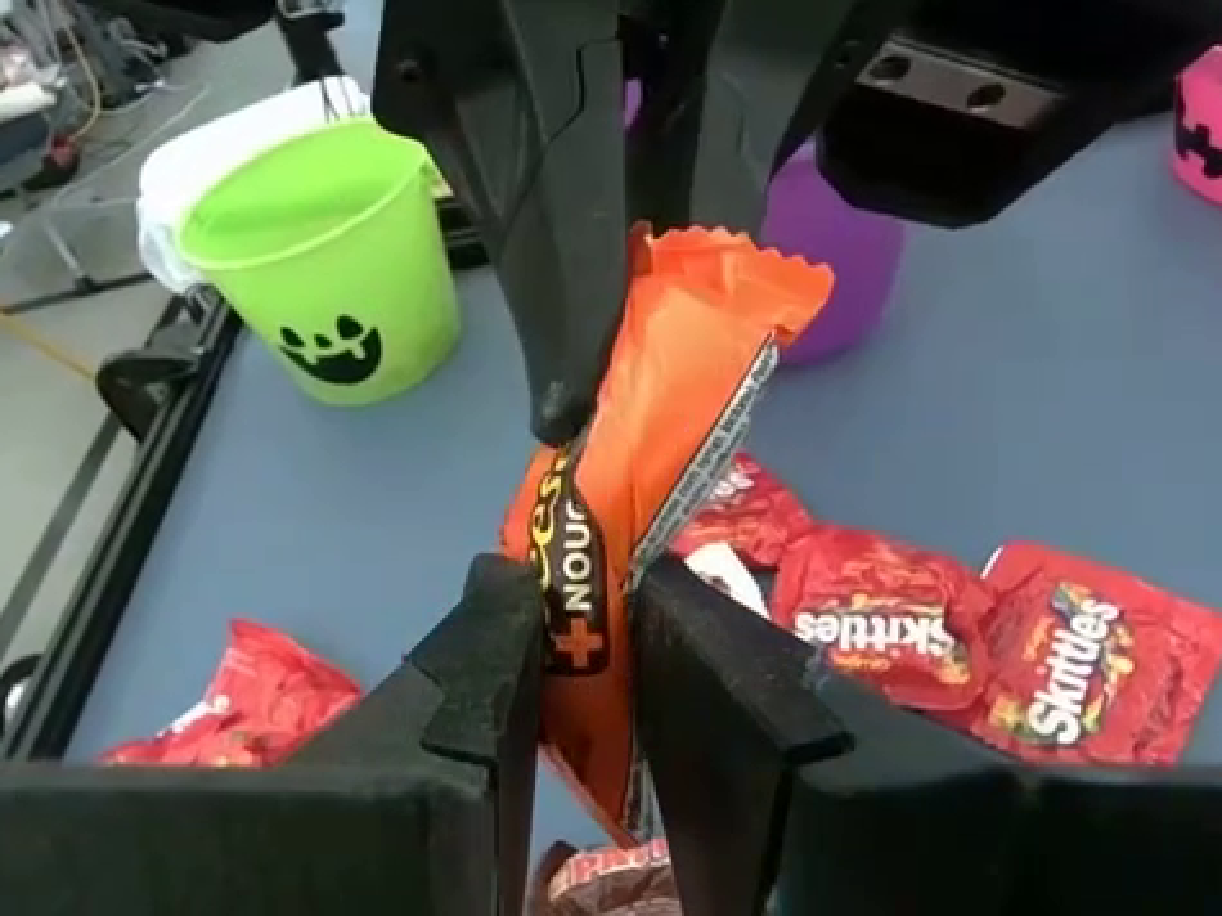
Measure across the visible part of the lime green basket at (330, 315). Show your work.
True size ≈ 16.3 cm
Opposite edges: (261, 157), (444, 356)
Size in pixels = √((444 - 261)² + (356 - 157)²) = 270 px
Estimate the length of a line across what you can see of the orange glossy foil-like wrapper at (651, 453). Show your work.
True size ≈ 6.5 cm
Opposite edges: (553, 758), (724, 232)
Size in pixels = √((724 - 553)² + (758 - 232)²) = 553 px
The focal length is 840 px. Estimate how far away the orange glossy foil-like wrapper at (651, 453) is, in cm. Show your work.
Depth = focal length × true size / size in pixels = 840 × 6.5 / 553 = 9.9 cm
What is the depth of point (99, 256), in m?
2.919
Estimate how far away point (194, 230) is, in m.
0.468
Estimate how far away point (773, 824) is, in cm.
6.1
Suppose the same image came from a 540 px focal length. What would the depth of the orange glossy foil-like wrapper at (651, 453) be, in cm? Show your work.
Depth = focal length × true size / size in pixels = 540 × 6.5 / 553 = 6.3 cm
